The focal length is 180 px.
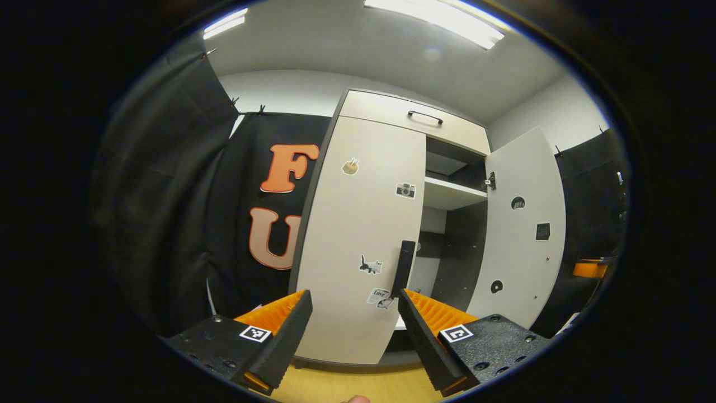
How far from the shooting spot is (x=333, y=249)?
1.254ft

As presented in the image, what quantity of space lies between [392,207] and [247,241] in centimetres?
81.6

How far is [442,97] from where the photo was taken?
1.615 meters

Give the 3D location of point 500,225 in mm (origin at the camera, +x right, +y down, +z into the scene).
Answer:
(415, 73, 394)

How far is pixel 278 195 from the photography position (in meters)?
0.870

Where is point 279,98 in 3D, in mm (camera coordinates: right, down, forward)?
(-696, -1075, 1230)

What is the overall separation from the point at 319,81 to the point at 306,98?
0.332 m

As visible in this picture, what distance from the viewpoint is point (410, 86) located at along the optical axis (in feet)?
5.175

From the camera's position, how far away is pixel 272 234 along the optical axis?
0.838 metres

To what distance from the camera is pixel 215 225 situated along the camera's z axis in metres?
0.707

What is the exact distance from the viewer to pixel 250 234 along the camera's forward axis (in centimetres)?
81.9

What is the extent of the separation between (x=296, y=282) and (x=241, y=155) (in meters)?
0.896

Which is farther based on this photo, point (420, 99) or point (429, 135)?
point (420, 99)

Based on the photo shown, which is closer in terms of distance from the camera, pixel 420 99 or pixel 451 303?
pixel 451 303

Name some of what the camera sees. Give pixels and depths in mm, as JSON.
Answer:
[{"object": "hinge", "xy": [491, 180], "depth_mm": 453}, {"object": "shelves", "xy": [450, 193], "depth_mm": 503}]

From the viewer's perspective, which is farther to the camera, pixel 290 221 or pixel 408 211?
pixel 290 221

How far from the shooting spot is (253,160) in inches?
34.57

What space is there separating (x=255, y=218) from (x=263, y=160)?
1.211 ft
